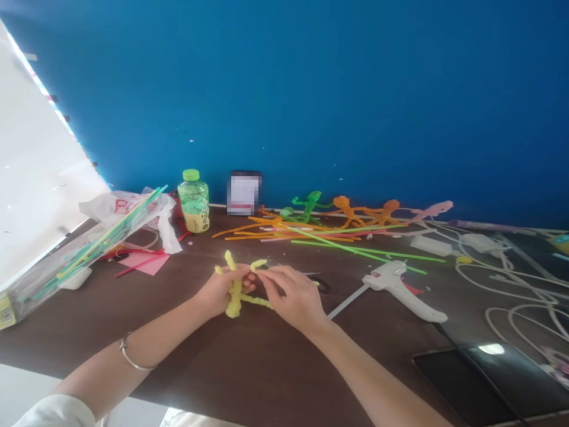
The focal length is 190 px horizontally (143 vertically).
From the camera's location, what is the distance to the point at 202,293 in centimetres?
27.1

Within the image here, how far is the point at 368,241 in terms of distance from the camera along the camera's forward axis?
54.7cm

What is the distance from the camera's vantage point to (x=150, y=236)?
0.38 meters

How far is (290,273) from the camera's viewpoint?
0.985 feet

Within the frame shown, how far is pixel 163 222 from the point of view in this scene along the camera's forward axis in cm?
32.4

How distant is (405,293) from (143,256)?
0.49 metres

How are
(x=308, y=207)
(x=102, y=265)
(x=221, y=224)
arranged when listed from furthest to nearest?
(x=308, y=207) → (x=221, y=224) → (x=102, y=265)

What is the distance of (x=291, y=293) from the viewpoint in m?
0.28

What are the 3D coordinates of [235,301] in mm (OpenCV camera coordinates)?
(-74, 187, 297)

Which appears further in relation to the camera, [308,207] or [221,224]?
[308,207]

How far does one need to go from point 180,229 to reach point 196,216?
95 mm

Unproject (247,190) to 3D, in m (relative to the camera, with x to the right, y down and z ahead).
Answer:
(-0.086, -0.074, 0.467)

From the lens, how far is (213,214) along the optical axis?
1.615 feet

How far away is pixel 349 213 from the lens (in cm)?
57.1

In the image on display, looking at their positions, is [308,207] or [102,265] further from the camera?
[308,207]

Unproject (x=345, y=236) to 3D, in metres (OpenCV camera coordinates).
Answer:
(0.133, 0.073, 0.539)

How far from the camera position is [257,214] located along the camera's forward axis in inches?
21.15

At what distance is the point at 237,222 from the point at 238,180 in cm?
14.8

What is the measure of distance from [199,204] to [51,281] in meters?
0.34

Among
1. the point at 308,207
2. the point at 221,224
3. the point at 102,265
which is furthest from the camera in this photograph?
the point at 308,207

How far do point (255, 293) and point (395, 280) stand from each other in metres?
0.26

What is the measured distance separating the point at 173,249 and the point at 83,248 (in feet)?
0.64
